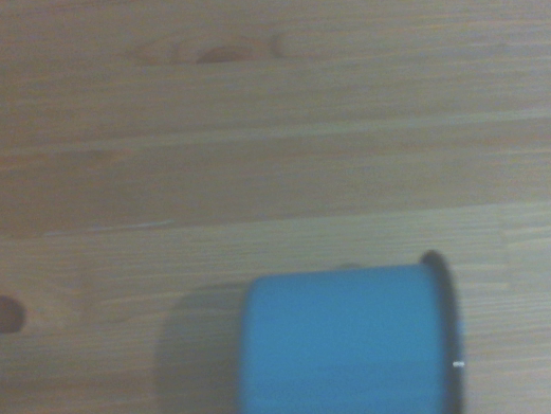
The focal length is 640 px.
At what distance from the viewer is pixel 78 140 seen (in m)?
0.346

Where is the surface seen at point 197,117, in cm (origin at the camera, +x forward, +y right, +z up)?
(34.9, -4.2, 4.9)

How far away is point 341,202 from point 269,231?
40mm

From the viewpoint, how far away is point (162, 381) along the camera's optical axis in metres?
0.307

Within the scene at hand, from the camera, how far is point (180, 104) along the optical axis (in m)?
0.352

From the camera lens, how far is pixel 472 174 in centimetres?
33.7

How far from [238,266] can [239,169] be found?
5.2 centimetres

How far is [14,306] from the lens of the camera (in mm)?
319

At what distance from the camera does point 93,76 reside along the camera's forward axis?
1.172ft

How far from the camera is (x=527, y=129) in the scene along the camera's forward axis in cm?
34.5

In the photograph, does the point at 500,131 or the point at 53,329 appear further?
the point at 500,131

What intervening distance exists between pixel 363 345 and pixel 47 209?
0.616 feet

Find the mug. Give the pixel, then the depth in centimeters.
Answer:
(347, 366), 23.0 centimeters

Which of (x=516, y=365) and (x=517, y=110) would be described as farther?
(x=517, y=110)

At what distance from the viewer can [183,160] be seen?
13.46 inches

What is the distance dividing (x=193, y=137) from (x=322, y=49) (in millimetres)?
88

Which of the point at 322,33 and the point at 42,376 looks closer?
the point at 42,376

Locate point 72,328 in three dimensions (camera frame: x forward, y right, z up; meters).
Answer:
(0.315, -0.099, -0.060)
